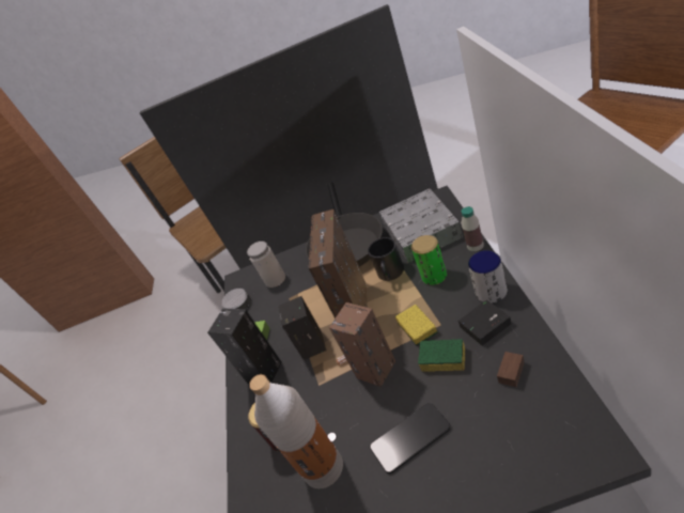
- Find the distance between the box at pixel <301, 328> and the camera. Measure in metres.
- roughly 1.22 metres
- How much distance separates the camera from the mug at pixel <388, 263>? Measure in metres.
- roughly 1.35 metres
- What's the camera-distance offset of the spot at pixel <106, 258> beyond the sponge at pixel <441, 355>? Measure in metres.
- roughly 1.57 metres
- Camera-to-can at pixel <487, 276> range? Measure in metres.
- roughly 1.16 metres
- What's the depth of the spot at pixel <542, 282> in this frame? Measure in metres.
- roughly 1.49 metres
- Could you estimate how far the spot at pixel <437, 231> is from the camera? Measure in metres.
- roughly 1.38 metres
